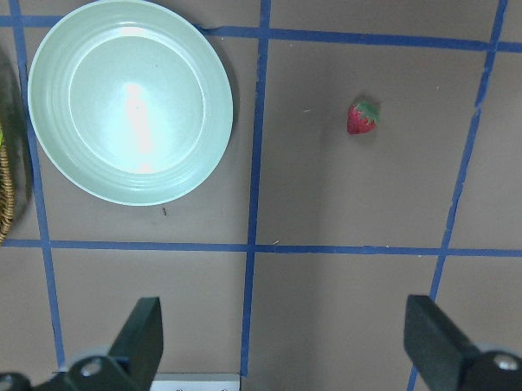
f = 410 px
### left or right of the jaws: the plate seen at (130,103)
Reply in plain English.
Left, I think.

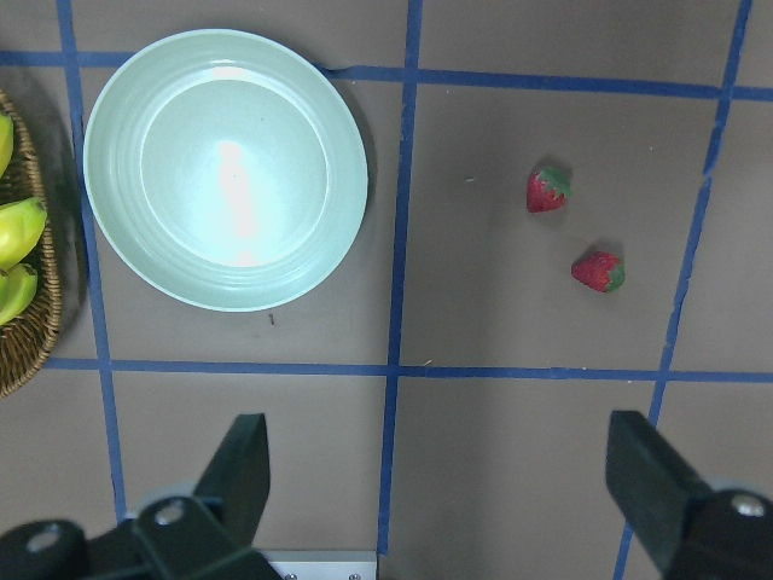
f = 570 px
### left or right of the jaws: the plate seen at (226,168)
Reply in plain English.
Left, I think.

